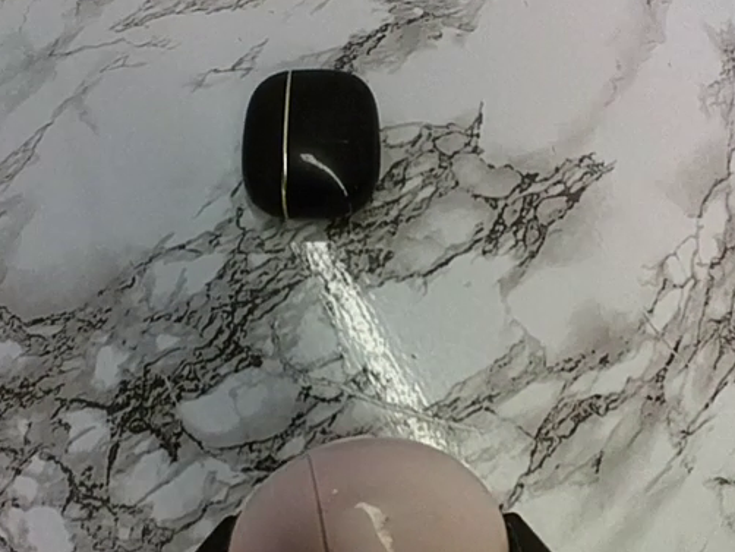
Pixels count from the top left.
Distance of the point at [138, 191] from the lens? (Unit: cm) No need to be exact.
Maybe 16cm.
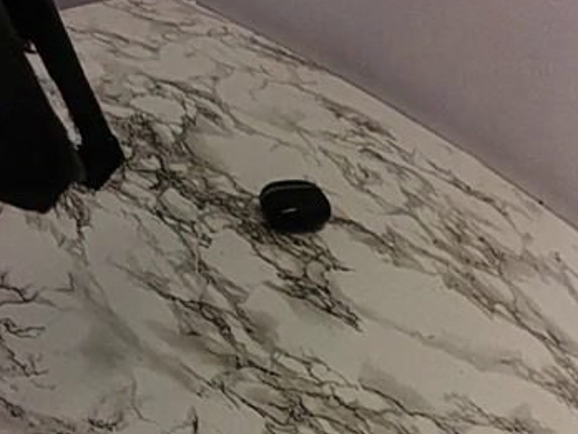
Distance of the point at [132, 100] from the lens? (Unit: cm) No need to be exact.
Maybe 53cm.
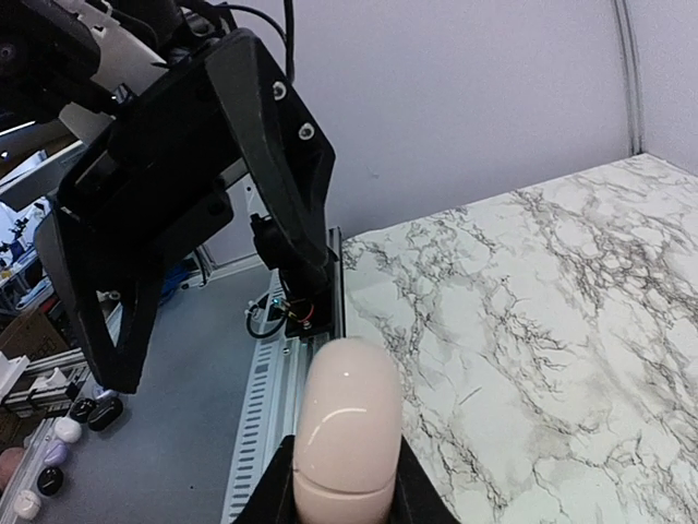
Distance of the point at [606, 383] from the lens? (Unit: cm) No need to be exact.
Maybe 27cm.
